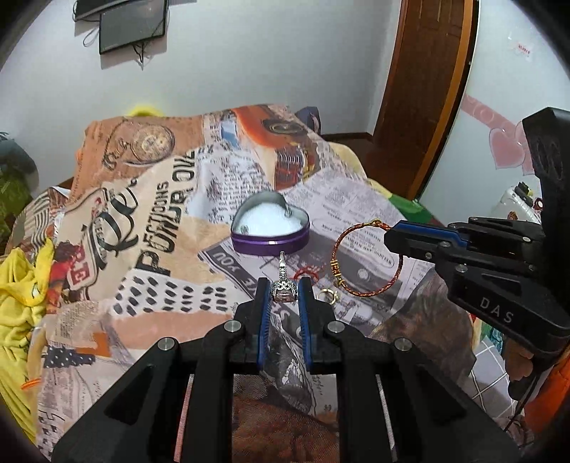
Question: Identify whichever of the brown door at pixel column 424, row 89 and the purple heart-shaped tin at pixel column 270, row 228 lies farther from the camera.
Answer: brown door

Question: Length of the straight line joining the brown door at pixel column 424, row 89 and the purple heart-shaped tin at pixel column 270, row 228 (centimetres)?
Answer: 192.5

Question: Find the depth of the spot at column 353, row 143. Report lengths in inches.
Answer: 78.9

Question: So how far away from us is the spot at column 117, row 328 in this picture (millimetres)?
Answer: 135

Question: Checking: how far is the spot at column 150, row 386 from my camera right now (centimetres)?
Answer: 4.3

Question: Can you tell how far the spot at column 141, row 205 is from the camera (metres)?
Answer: 0.301

